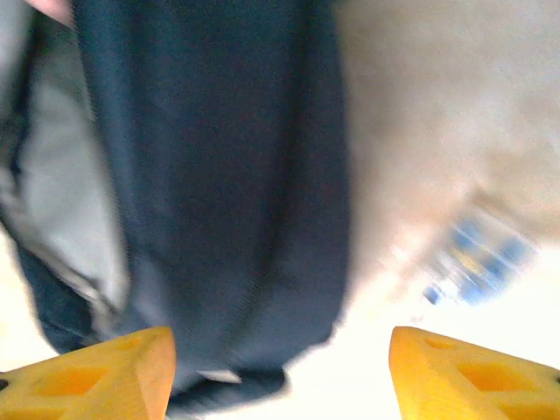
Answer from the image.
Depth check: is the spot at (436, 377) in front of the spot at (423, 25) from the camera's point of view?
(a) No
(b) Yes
(b) Yes
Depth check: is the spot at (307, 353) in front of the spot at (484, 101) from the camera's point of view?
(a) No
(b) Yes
(a) No
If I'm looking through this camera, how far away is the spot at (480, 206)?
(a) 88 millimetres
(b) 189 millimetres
(b) 189 millimetres
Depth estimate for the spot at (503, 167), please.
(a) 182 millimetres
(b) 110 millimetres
(a) 182 millimetres
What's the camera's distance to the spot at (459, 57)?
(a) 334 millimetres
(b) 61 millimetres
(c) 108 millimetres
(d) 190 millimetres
(d) 190 millimetres
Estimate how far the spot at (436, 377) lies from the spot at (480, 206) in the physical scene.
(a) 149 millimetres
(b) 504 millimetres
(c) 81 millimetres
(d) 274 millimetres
(a) 149 millimetres
